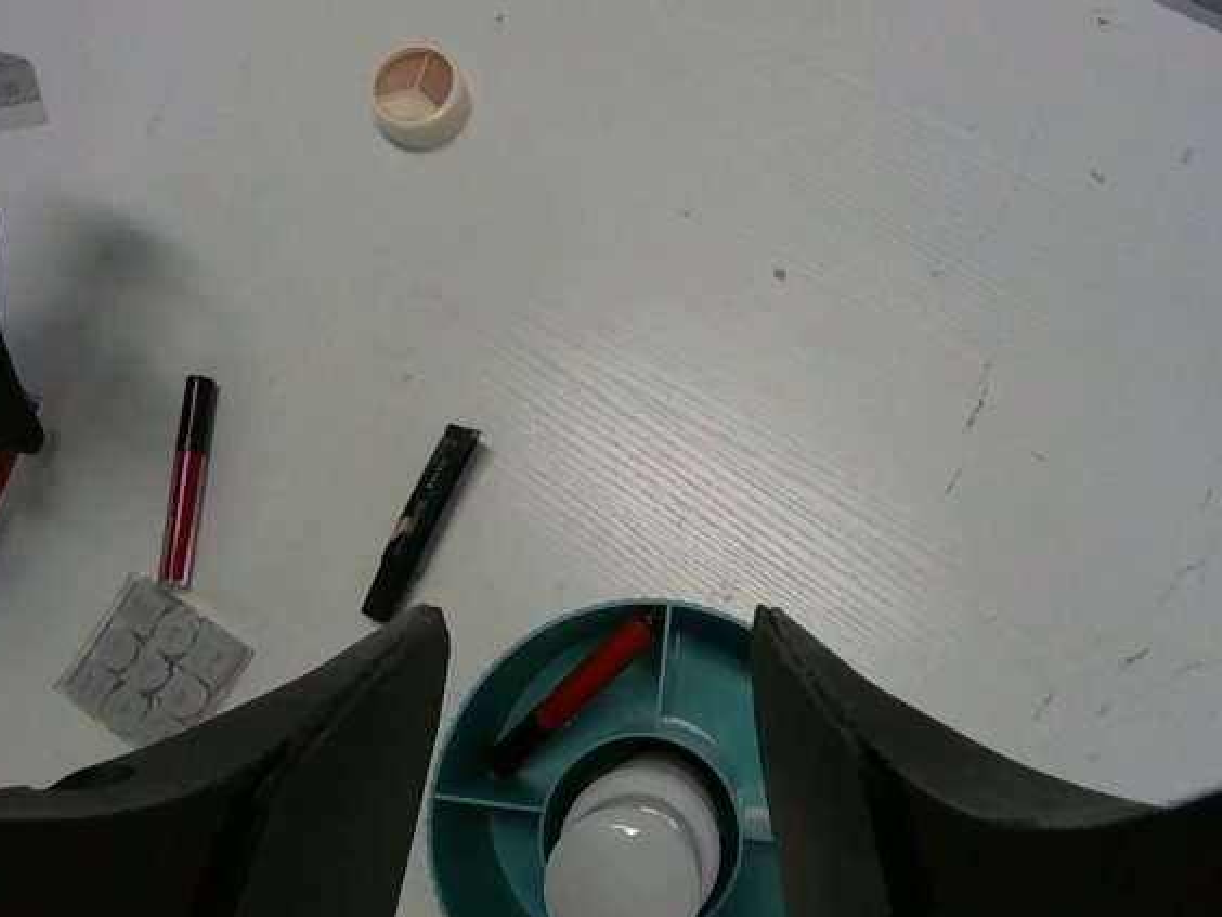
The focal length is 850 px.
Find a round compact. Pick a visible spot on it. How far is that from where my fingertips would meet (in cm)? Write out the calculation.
Where the fingertips would meet: pixel (597, 627), depth ≈ 14.9 cm
Round compact: pixel (419, 85), depth ≈ 42.7 cm
Ahead = object depth - fingertip depth = 42.7 - 14.9 = 27.8 cm
Right of the fingertips ≈ -10.2 cm
Down from the fingertips ≈ -24.3 cm
Distance = sqrt(ahead^2 + right^2 + down^2) = sqrt(27.8^2 + (-10.2)^2 + (-24.3)^2) = 38.3 cm
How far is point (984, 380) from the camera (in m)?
0.390
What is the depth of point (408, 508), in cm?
39.0
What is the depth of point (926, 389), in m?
0.391
